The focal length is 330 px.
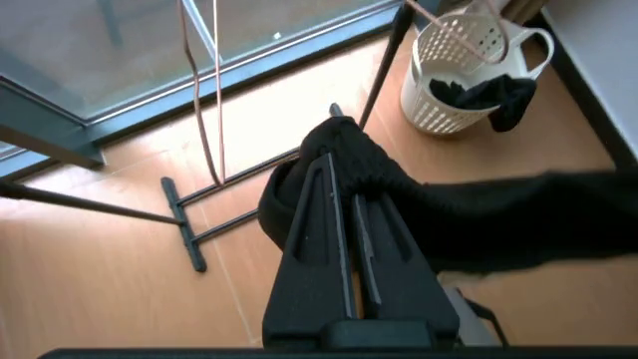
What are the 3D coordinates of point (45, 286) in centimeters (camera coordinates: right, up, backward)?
(-102.9, -40.5, -121.9)

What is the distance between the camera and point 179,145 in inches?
52.76

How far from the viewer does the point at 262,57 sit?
1393mm

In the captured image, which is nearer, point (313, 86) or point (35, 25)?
point (35, 25)

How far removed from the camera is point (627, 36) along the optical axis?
118.7 centimetres

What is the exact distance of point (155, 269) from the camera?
4.067 feet

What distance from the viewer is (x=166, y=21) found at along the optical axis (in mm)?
1027

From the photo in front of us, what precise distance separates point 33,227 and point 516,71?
191.9 centimetres

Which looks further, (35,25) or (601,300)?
(601,300)

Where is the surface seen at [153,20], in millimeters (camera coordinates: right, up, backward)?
(-508, 499, -1001)

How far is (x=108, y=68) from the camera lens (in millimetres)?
1112

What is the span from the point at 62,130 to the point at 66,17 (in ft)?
1.45

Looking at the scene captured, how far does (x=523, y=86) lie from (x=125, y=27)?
127.9cm

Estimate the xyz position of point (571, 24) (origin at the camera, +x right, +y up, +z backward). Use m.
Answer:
(1.086, 0.663, -1.357)

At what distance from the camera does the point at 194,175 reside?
4.317 ft

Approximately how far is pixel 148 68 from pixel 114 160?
16.15 inches

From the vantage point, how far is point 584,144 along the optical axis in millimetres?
1409

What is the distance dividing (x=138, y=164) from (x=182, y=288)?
0.54 meters

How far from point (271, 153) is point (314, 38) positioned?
544mm

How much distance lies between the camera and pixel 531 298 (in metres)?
1.24

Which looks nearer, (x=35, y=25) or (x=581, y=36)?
(x=35, y=25)
